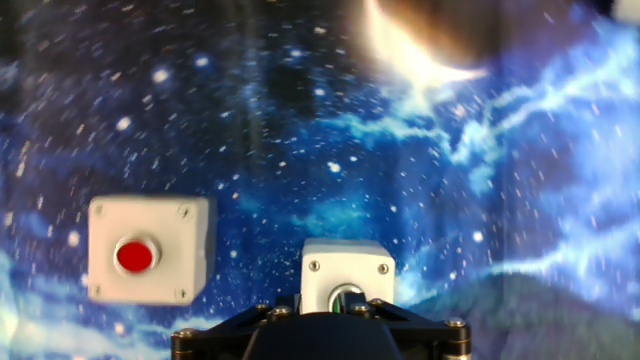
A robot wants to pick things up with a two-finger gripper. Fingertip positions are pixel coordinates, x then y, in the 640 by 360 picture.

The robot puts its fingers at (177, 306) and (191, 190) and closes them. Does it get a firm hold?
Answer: Yes

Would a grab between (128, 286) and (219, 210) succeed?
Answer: No

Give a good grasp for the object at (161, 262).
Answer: [[150, 304], [154, 190]]

